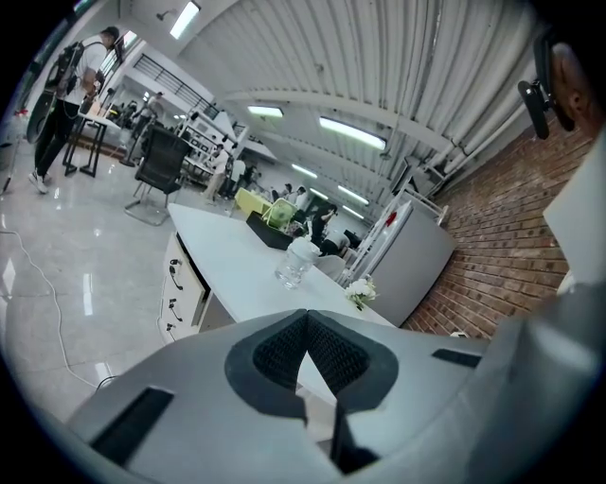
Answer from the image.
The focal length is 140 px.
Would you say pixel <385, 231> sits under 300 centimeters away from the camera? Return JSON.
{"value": true}

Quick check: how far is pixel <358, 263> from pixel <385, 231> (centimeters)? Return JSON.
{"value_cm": 44.1}

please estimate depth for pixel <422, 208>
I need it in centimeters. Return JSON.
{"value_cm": 143.1}

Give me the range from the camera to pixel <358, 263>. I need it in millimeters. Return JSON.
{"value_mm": 1449}

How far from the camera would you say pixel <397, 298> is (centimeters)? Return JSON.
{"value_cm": 98.4}

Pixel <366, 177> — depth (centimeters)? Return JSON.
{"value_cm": 327.7}

